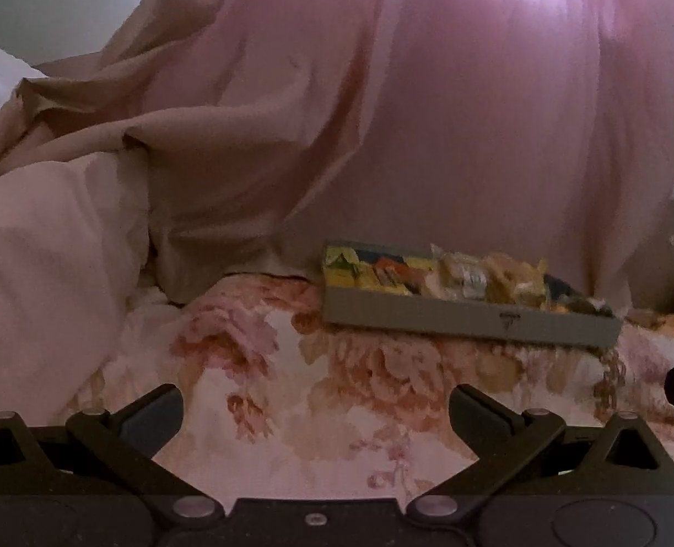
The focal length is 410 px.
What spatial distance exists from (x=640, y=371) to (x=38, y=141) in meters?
0.767

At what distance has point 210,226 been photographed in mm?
494

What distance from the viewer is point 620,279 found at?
731 millimetres

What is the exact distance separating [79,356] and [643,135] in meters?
0.947

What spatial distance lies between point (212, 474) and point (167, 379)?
129 millimetres

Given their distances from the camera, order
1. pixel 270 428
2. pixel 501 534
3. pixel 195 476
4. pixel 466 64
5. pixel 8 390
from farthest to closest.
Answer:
pixel 466 64 → pixel 270 428 → pixel 195 476 → pixel 8 390 → pixel 501 534

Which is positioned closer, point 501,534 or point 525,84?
point 501,534

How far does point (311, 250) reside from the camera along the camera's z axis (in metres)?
0.616

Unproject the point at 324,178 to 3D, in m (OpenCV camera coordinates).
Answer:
(-0.016, -0.121, 0.519)

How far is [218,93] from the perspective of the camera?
51.6 centimetres

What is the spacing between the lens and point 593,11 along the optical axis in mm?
538

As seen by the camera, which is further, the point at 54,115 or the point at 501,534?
the point at 54,115

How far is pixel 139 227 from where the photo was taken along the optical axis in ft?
1.369

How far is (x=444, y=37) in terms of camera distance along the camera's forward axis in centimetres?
60.2

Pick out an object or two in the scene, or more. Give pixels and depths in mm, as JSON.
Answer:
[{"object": "floral bedsheet", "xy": [312, 394], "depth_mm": 369}, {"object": "shallow grey box", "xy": [466, 320], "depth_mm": 380}]

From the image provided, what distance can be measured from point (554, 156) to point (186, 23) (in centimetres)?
62.1

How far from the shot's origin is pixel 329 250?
0.603 m

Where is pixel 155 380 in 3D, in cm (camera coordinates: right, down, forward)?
(-17.0, 10.0, 35.2)
